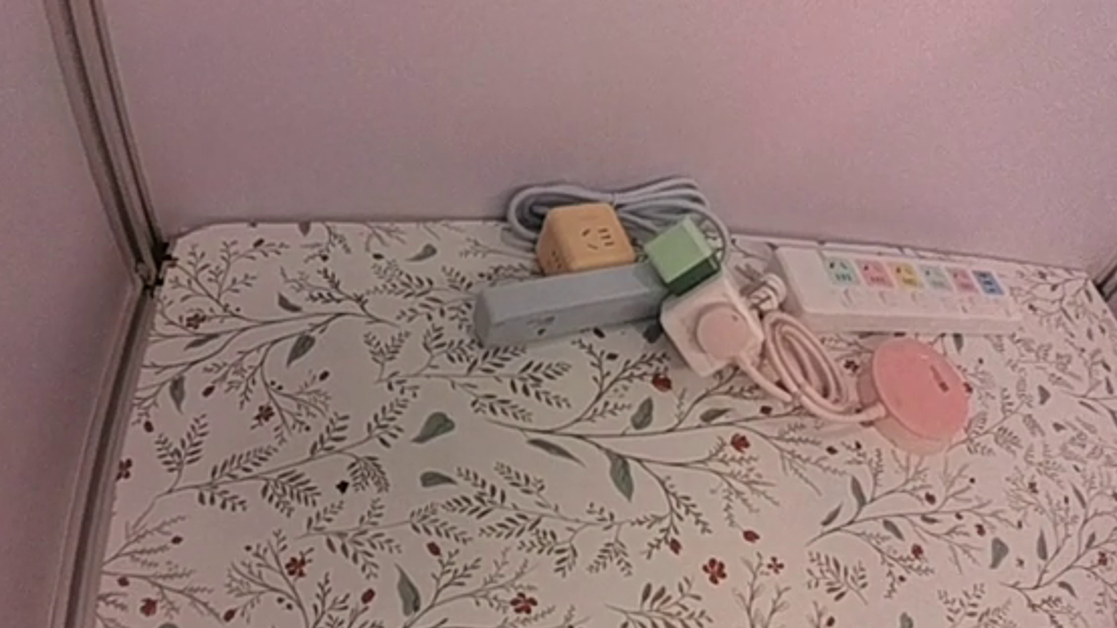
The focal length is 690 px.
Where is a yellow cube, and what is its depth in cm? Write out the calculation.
Location: (582, 237)
Edges: (538, 243), (624, 231)
Apparent size = √((624 − 538)² + (243 − 231)²) = 87 px
Actual size ≈ 6.7 cm
Distance = focal length × actual size ÷ apparent size = 690 × 6.7 ÷ 87 = 53.1 cm
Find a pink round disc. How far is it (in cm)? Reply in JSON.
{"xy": [924, 390], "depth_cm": 50.1}
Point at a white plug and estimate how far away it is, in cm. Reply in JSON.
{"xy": [714, 322], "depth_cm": 45.3}
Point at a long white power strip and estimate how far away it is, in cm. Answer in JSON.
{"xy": [893, 281], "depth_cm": 58.0}
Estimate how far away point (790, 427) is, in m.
0.50
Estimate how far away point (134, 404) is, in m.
0.44
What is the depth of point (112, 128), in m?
0.44
